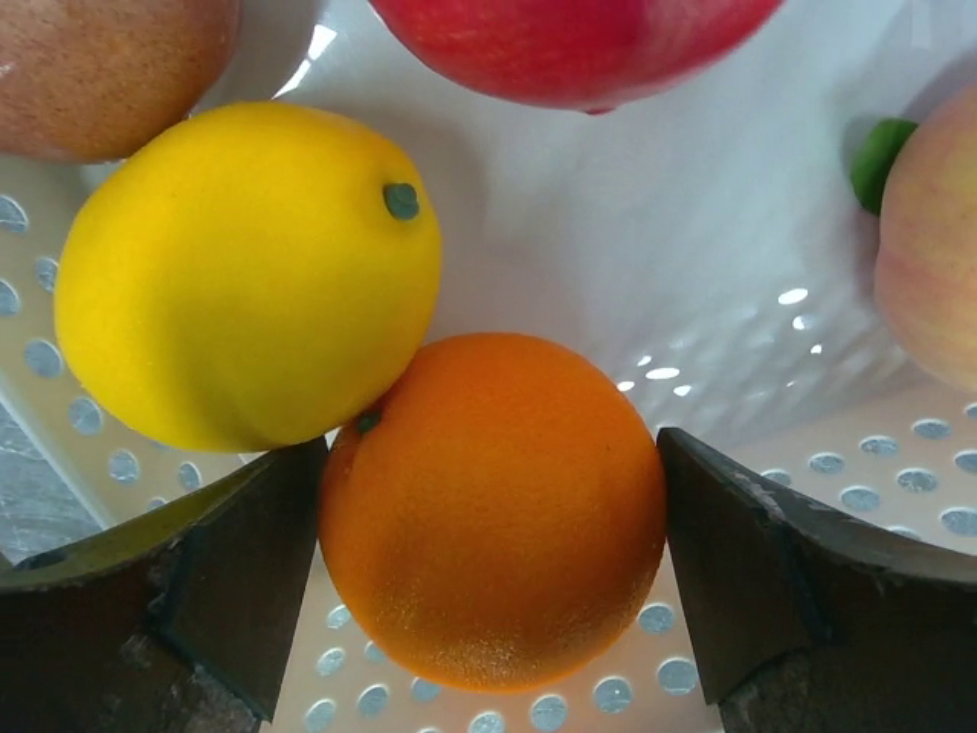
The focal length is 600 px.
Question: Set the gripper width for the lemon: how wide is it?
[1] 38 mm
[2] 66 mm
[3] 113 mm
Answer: [2] 66 mm

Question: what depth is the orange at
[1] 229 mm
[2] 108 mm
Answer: [2] 108 mm

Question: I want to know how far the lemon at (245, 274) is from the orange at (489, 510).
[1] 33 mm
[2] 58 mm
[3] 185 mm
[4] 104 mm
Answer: [2] 58 mm

